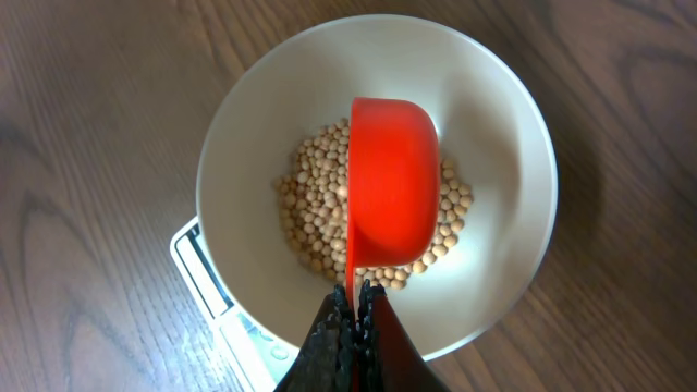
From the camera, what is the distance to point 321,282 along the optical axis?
0.213 m

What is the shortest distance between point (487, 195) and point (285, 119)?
0.420 feet

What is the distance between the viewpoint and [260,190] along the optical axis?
8.61 inches

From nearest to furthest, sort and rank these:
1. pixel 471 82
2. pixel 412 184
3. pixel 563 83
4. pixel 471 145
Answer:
1. pixel 412 184
2. pixel 471 82
3. pixel 471 145
4. pixel 563 83

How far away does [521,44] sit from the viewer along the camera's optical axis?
0.878 ft

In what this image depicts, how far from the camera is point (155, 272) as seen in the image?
28.4cm

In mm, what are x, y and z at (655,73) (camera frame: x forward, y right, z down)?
(247, 218, -85)

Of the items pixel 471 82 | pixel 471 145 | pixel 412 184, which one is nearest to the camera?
pixel 412 184

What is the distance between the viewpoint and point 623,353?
219 mm

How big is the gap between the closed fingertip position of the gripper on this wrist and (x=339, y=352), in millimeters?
26

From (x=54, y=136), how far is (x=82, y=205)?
0.257 ft

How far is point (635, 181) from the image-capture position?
0.774ft

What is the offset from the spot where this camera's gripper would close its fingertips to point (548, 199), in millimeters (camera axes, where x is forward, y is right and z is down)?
(53, 86, -32)

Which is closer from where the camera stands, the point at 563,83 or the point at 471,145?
the point at 471,145

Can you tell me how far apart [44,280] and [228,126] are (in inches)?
9.91

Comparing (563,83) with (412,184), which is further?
(563,83)

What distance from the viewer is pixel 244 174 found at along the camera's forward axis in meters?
0.205

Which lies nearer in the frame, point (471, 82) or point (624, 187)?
point (471, 82)

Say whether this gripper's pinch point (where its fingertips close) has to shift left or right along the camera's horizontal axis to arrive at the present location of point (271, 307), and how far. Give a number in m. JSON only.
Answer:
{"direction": "left", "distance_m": 0.035}

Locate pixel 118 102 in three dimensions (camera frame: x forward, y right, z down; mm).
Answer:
(324, -209, -84)

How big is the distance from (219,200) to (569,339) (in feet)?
0.761

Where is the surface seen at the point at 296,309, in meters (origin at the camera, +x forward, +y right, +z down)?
(0.177, -0.024, 0.058)

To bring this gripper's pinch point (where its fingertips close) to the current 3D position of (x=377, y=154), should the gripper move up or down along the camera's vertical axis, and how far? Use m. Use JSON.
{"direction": "up", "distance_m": 0.047}

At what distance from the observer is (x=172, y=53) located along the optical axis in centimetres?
32.3

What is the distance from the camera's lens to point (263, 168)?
0.720 ft

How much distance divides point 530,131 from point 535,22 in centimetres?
16.5

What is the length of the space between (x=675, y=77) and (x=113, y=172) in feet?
1.454
